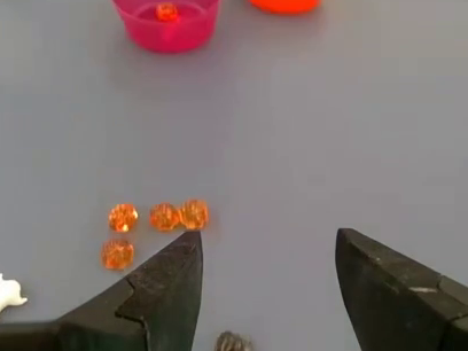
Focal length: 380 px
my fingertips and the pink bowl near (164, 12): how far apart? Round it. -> about 40 cm
